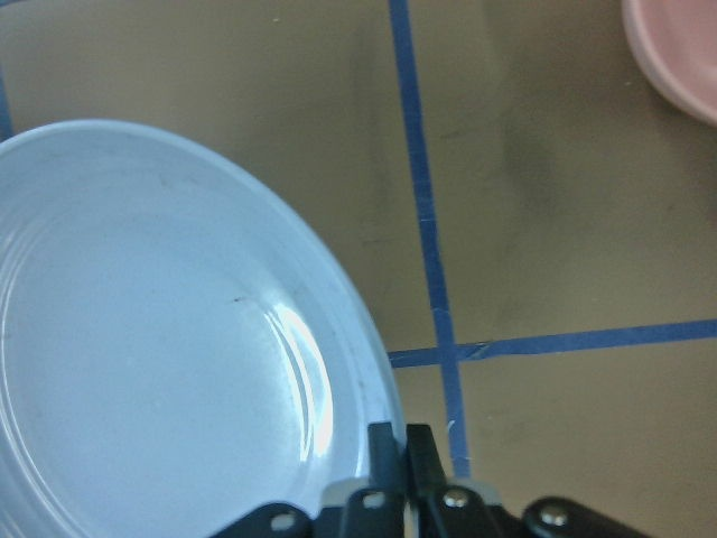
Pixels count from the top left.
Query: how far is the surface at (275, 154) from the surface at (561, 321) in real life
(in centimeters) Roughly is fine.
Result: 18cm
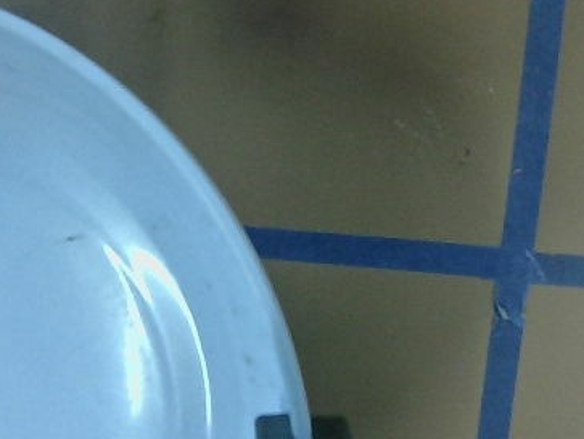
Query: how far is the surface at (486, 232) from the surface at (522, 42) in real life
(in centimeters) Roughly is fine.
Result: 6cm
